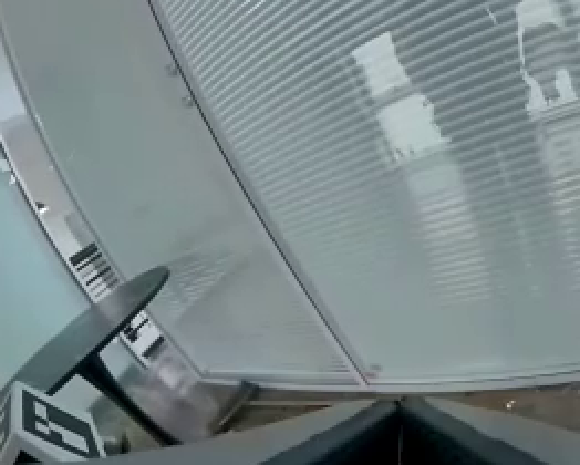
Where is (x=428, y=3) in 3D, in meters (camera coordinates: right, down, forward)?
(0.222, -0.423, 0.501)

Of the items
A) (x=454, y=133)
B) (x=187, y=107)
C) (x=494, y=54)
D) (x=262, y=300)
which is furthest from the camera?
(x=262, y=300)

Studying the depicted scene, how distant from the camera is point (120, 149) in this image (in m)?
1.208

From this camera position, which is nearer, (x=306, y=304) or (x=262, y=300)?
(x=306, y=304)

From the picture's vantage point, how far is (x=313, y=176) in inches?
32.38

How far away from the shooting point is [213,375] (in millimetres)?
1778

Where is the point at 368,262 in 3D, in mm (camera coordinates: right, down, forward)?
(201, 79, 857)

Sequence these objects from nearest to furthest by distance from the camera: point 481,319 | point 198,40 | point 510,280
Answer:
1. point 510,280
2. point 481,319
3. point 198,40

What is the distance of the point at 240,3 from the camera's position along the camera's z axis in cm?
71.2

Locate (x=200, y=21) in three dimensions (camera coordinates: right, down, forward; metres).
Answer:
(-0.250, -0.516, 0.792)

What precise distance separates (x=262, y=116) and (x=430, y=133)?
412mm

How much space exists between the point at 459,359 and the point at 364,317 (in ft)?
1.036

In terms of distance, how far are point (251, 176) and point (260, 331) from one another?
64.0 centimetres

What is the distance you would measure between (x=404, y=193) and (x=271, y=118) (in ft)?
1.206

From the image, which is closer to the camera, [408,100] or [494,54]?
[494,54]

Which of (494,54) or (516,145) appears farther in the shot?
(516,145)

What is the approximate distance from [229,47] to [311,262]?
1.968 ft

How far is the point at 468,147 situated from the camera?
580 mm

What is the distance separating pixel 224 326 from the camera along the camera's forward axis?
4.668 feet

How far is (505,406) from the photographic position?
2.406ft

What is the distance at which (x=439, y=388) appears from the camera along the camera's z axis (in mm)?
929

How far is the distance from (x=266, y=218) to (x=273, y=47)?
1.476 feet

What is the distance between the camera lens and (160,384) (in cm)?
215.5
